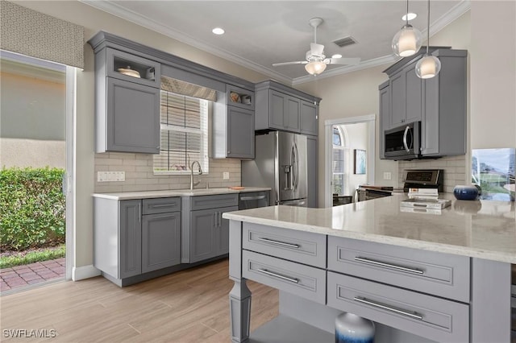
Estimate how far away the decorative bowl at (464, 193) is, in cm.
262.1
